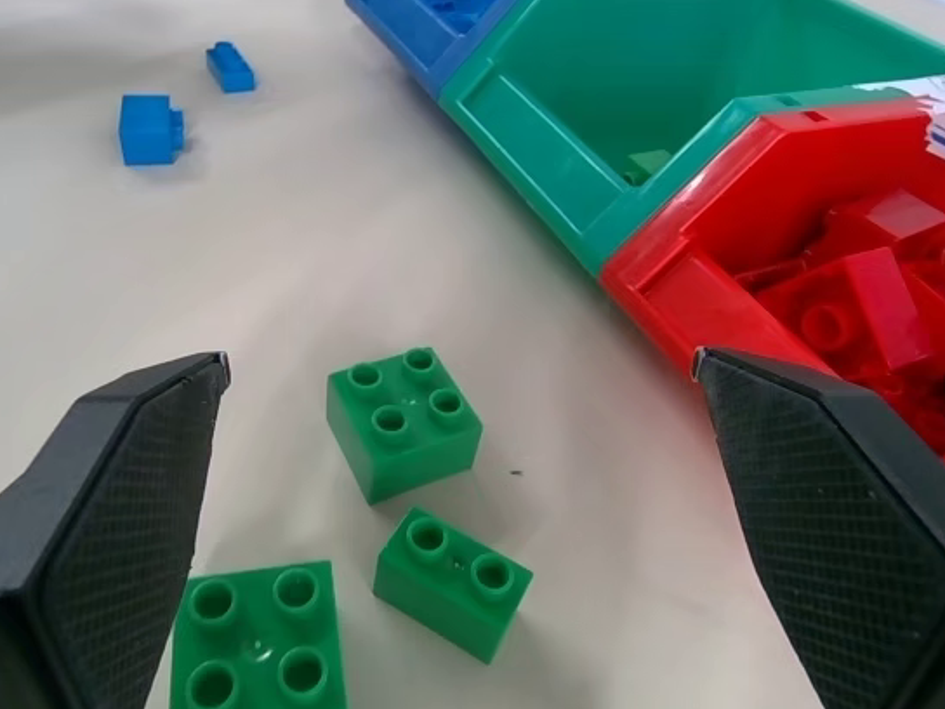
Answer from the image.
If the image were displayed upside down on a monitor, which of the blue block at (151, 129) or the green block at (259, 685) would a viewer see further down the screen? the blue block
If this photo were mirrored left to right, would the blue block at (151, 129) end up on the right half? yes
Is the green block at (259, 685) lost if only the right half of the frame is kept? yes
